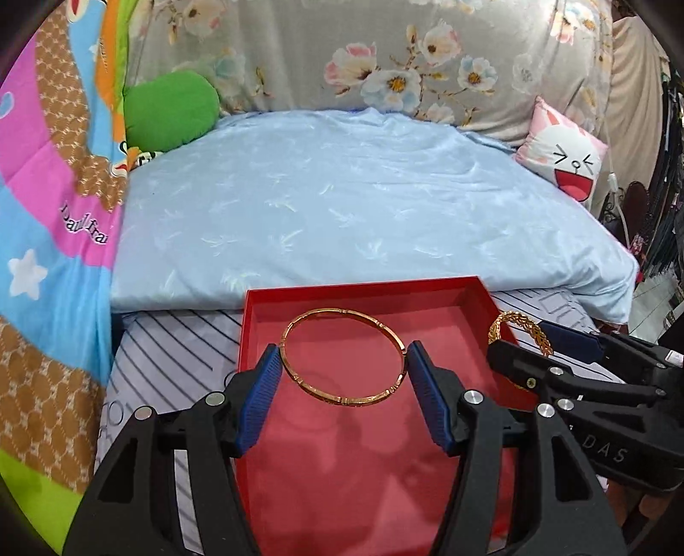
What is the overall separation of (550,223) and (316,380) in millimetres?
561

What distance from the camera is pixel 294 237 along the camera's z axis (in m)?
0.306

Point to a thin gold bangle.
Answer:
(342, 400)

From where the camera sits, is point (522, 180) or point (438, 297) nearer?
point (438, 297)

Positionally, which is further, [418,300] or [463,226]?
[463,226]

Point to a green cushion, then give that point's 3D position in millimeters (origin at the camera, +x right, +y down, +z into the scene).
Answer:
(171, 107), at (-492, -491, 516)

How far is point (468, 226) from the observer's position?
364 mm

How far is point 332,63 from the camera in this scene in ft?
2.148

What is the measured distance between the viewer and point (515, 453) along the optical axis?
0.163 meters

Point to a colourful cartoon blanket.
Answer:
(51,214)

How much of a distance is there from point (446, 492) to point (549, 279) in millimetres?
333

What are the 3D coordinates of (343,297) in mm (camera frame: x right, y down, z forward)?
(1, 18, 249)

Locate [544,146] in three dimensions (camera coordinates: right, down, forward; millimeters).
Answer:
(752, -490, 668)

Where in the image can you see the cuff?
[521,329]

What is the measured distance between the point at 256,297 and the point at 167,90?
2.534 ft

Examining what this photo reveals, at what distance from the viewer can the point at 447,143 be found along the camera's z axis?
2.335 ft

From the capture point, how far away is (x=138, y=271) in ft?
0.789

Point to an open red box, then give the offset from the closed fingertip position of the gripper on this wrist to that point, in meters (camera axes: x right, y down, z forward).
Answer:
[265,308], offset (-0.073, -0.006, 0.110)

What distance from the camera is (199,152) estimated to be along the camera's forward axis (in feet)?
1.724

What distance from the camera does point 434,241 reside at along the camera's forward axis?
0.325 meters

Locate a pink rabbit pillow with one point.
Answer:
(564, 154)

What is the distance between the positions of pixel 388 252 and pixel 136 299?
0.295 meters

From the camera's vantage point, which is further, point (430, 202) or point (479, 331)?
point (430, 202)
